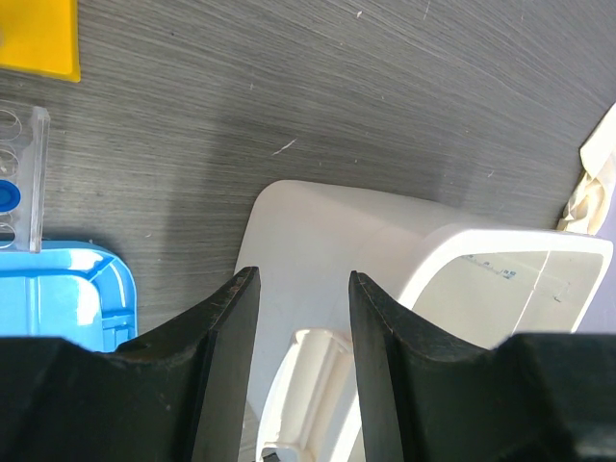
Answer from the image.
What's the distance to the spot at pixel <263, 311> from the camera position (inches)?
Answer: around 10.7 in
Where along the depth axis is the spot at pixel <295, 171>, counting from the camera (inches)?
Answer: around 12.9 in
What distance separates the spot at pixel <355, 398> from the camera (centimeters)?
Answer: around 18.1 cm
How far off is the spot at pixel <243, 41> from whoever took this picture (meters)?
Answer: around 0.261 m
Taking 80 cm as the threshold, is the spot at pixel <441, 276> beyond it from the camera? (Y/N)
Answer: N
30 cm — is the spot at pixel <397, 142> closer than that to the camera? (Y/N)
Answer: N
